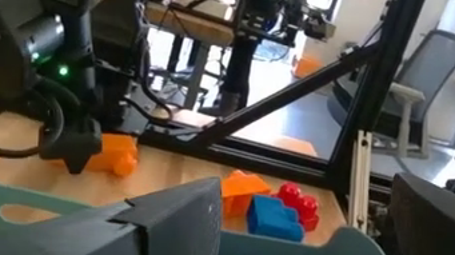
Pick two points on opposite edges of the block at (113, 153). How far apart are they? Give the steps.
Actual size ≈ 4.8 cm
Edges: (110, 171), (117, 135)
Apparent size = √((117 - 110)² + (171 - 135)²) = 37 px
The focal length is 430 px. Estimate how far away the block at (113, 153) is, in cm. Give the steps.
Distance = focal length × actual size / apparent size = 430 × 4.8 / 37 = 55.8 cm
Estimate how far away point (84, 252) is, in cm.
4.7
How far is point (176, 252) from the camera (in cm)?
7.1
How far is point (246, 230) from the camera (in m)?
0.504
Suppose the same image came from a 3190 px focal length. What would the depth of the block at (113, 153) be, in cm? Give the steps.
Distance = focal length × actual size / apparent size = 3190 × 4.8 / 37 = 413.8 cm
